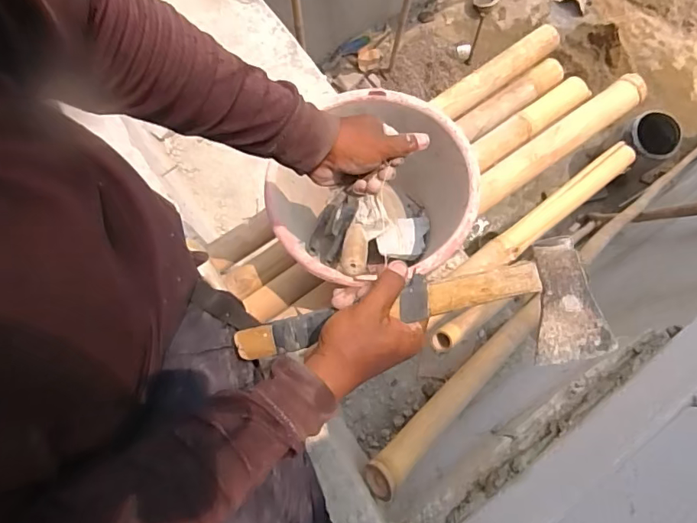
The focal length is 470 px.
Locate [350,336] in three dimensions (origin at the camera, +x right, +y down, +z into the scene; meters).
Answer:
(0.002, 0.062, 0.392)

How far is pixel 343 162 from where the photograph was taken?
469mm

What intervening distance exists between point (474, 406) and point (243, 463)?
108.2 cm

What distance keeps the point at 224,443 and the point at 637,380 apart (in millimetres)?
718

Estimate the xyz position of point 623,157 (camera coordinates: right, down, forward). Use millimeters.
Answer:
(511, -192, 875)

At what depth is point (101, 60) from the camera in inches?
14.25

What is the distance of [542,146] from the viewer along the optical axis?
853 mm

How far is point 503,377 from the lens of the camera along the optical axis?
137.9 cm

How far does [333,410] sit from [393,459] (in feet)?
1.865

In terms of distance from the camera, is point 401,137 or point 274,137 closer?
point 274,137

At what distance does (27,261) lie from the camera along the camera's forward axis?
22.9cm

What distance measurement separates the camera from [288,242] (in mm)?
631

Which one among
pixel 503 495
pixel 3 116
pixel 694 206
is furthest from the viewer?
pixel 694 206

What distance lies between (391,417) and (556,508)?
789mm

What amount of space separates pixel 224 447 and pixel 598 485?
487 mm

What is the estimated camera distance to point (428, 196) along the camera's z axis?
0.825 meters

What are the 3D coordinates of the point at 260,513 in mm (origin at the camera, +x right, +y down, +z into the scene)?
(-82, 236, 446)

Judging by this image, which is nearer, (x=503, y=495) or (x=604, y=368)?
(x=503, y=495)

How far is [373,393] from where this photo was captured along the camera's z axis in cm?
138.0

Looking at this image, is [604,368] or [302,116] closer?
[302,116]

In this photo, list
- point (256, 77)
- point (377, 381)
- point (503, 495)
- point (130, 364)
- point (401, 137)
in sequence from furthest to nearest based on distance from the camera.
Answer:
1. point (377, 381)
2. point (503, 495)
3. point (401, 137)
4. point (256, 77)
5. point (130, 364)

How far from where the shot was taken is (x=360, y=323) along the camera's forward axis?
0.394 m

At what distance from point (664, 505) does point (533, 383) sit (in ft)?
2.549
